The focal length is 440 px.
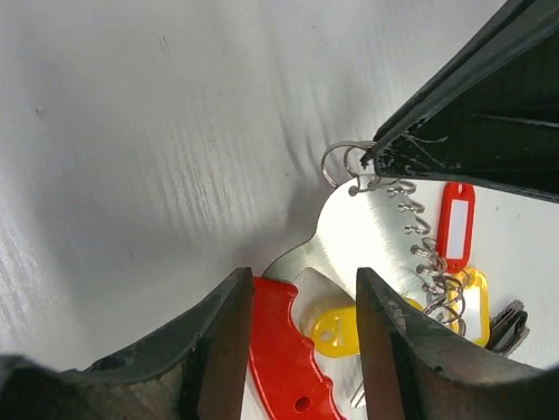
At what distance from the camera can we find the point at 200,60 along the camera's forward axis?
151mm

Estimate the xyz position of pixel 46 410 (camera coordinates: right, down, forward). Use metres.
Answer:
(-0.021, 0.018, 0.039)

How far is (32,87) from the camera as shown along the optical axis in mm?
130

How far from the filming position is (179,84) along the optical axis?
0.486 feet

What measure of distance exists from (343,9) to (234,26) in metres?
0.048

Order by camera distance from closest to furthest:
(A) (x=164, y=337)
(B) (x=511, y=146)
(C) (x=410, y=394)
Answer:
(C) (x=410, y=394) < (A) (x=164, y=337) < (B) (x=511, y=146)

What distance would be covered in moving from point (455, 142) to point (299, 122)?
0.063 m

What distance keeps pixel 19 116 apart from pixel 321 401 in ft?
0.483

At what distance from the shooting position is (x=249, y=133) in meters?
0.161

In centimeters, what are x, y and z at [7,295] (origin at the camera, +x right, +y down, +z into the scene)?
(-8.0, 2.5, 13.1)

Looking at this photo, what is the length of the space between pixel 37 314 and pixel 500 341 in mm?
225

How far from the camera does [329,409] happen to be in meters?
0.178

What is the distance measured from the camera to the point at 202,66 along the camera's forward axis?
0.496ft

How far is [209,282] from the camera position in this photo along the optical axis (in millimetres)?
159

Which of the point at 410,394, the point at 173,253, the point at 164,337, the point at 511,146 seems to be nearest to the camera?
the point at 410,394

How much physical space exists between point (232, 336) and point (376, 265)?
86 mm

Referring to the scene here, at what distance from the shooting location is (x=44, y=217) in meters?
0.134

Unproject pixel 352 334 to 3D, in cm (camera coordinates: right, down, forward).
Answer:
(3.0, 5.2, 17.9)

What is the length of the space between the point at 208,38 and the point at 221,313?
0.316 ft

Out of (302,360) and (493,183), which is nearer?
(493,183)

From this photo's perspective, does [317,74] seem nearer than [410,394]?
No

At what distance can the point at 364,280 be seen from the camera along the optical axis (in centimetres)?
12.8
